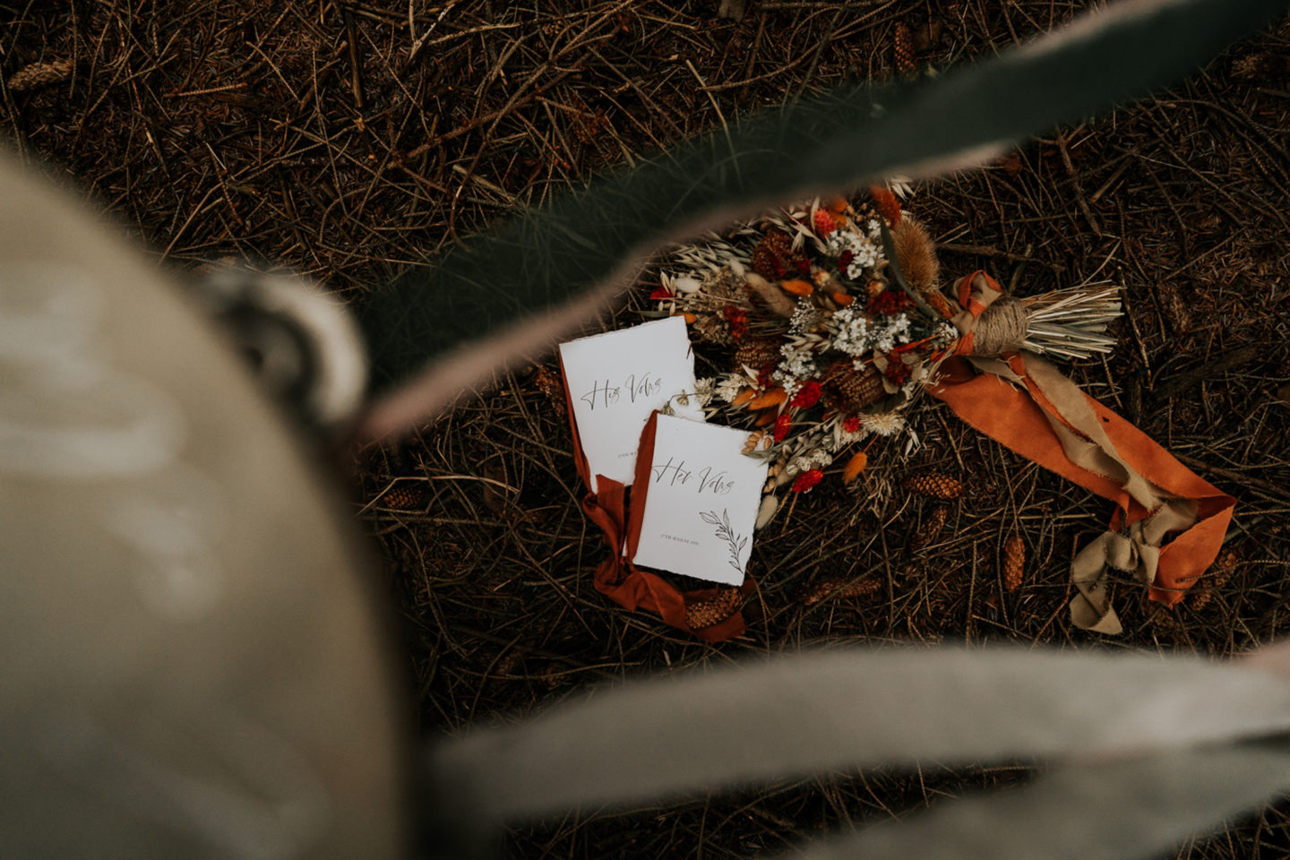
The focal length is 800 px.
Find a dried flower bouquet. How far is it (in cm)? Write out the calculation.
Location: (847, 325)
Endpoints: (654, 313), (1119, 313)
Apparent size = 1119 - 654 = 465 px
Actual size ≈ 36.4 cm
Depth = focal length · actual size / apparent size = 800 · 36.4 / 465 = 62.6 cm
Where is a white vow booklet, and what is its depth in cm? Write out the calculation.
Location: (626, 390)
Endpoints: (591, 489), (667, 317)
Apparent size = √((667 - 591)² + (489 - 317)²) = 188 px
Actual size ≈ 15.5 cm
Depth = focal length · actual size / apparent size = 800 · 15.5 / 188 = 66.0 cm
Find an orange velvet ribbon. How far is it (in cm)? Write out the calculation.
Location: (1130, 442)
Endpoints: (952, 357), (1218, 551)
Apparent size = √((1218 - 952)² + (551 - 357)²) = 329 px
Actual size ≈ 27.4 cm
Depth = focal length · actual size / apparent size = 800 · 27.4 / 329 = 66.6 cm
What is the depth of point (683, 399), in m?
0.667
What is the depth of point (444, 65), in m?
0.660
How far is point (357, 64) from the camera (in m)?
0.658
